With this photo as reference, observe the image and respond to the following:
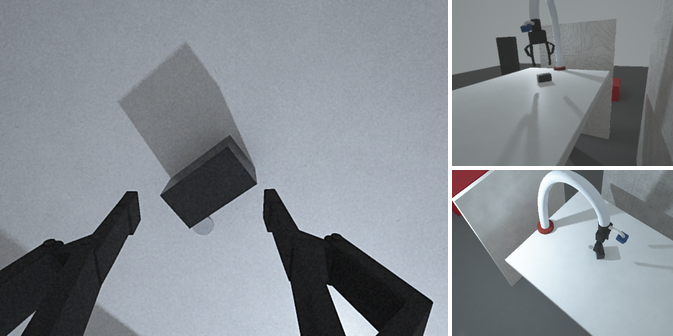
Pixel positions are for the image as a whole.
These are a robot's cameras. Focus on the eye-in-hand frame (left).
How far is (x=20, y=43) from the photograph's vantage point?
230 mm

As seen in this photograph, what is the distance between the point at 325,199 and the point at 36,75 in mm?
273

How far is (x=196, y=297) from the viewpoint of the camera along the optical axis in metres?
0.307

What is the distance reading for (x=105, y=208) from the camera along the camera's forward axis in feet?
0.909

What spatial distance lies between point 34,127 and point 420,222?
14.26 inches

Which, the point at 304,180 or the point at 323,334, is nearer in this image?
the point at 323,334

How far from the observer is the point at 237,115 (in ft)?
0.786

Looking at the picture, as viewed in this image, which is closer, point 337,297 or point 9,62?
point 9,62

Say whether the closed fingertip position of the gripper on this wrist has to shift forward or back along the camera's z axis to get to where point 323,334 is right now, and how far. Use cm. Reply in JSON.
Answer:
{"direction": "back", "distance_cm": 9.9}

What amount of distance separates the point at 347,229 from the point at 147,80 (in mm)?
225

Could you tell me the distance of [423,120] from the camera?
232 mm

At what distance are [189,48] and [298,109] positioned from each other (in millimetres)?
101

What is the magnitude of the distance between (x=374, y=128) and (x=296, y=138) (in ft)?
0.211

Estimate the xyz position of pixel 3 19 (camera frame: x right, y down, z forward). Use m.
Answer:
(-0.174, -0.118, 0.225)

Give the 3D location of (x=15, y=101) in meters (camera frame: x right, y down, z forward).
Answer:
(-0.181, -0.058, 0.247)

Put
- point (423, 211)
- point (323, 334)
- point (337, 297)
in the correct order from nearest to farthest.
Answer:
point (323, 334), point (423, 211), point (337, 297)

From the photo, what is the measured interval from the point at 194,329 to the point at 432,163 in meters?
0.295

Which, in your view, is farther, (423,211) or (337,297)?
(337,297)

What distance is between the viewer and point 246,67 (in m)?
0.227

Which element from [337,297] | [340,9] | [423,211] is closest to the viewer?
[340,9]

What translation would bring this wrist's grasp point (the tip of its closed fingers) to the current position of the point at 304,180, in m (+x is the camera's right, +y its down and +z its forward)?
(0.086, -0.012, 0.080)

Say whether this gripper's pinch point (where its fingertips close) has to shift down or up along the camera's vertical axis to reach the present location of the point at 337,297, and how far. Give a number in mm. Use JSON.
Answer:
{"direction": "down", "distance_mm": 113}

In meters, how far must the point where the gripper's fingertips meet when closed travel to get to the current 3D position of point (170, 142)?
0.094

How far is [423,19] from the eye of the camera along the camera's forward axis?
20.8 centimetres

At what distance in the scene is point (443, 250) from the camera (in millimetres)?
271

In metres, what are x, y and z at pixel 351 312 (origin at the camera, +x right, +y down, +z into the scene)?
(0.136, 0.153, 0.302)

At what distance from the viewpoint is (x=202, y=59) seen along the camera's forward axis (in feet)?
0.742
